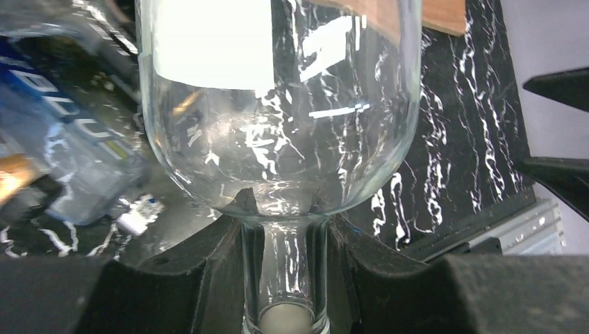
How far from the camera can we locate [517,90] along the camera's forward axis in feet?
1.843

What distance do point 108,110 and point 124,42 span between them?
16.1 centimetres

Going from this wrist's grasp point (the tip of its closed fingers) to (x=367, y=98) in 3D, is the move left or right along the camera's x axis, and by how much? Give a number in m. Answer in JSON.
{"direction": "right", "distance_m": 0.029}

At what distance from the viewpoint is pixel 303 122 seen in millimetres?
96

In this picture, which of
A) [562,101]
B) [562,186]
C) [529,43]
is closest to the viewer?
[562,186]

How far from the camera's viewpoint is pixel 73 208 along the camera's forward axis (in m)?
0.210

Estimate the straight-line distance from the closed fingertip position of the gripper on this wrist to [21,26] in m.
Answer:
0.168

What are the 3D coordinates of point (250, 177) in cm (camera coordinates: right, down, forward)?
(-1.3, 0.2, 10.1)

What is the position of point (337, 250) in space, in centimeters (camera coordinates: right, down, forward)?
(1.4, 2.3, 8.7)

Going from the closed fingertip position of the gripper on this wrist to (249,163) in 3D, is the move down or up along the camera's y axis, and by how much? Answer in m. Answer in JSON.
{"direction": "up", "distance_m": 0.020}

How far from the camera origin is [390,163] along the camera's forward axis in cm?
11.3

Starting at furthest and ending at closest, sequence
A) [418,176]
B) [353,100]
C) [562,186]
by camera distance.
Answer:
[418,176], [562,186], [353,100]

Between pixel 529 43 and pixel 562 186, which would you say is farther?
pixel 529 43

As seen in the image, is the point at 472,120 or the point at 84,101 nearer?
the point at 84,101

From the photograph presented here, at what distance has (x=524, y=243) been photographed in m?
0.552

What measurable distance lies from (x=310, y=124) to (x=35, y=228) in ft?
0.974

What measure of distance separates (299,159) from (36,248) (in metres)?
0.293

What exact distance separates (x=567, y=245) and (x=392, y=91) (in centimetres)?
73.6

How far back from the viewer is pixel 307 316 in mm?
119

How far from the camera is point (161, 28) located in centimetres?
9.7

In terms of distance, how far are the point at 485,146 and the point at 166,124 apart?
22.22 inches

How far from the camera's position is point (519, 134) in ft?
1.836

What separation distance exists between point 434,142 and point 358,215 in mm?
179

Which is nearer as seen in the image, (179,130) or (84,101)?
(179,130)

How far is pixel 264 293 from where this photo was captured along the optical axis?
120 millimetres

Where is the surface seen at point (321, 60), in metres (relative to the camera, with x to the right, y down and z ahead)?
(0.010, -0.034, 0.093)

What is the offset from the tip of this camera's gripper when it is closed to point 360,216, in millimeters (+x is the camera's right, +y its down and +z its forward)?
(100, 46, 258)
